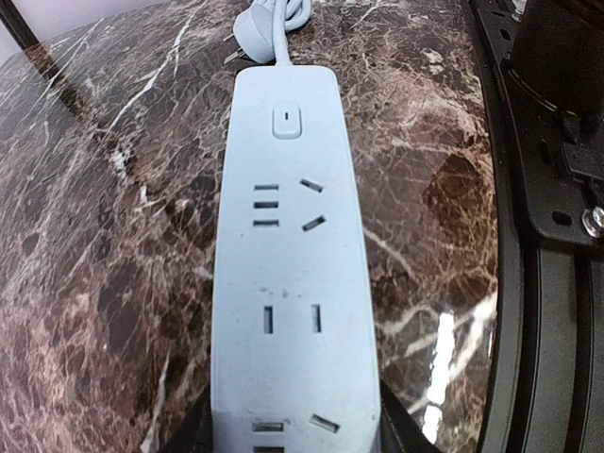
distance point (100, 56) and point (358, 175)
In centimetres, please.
28 centimetres.
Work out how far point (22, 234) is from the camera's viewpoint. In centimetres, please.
16 centimetres.
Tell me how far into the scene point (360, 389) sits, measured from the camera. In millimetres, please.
74 millimetres.
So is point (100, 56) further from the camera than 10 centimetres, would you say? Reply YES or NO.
YES.
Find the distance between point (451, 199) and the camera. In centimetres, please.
12 centimetres.
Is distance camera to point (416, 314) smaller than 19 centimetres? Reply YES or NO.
YES.
